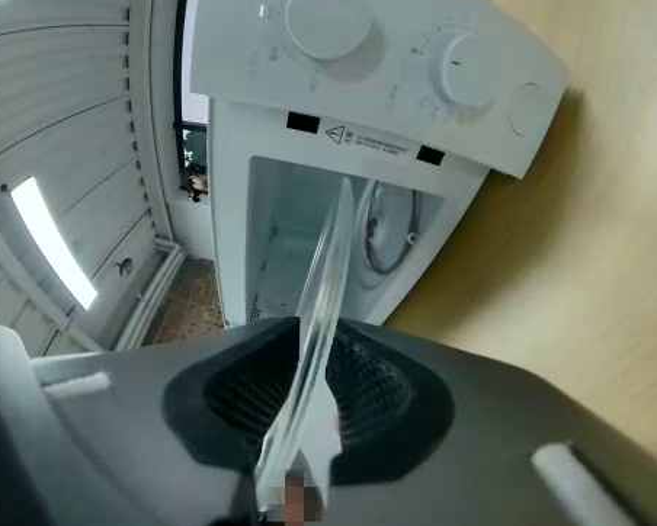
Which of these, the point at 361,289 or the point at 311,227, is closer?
the point at 361,289

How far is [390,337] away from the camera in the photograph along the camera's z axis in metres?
0.094

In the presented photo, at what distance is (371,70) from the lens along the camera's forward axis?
0.084 m

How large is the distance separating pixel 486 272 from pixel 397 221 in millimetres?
133

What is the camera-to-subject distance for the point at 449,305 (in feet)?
0.751

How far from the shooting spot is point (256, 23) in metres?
0.063

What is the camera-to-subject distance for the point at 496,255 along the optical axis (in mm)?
172

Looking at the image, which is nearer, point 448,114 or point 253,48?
point 253,48

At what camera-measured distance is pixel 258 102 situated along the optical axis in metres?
0.095

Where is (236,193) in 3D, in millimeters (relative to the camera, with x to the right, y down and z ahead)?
(-79, -57, 172)

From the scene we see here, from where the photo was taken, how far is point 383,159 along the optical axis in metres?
0.154

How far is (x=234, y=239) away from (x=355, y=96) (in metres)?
0.170

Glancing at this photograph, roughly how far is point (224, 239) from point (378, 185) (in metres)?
0.259

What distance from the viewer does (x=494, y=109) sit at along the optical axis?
0.310ft

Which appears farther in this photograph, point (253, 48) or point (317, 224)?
point (317, 224)

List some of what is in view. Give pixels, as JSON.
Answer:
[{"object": "plate", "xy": [323, 263]}]

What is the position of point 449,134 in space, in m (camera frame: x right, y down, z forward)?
(0.076, -0.075, 0.109)

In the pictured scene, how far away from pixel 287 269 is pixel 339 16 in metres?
0.440
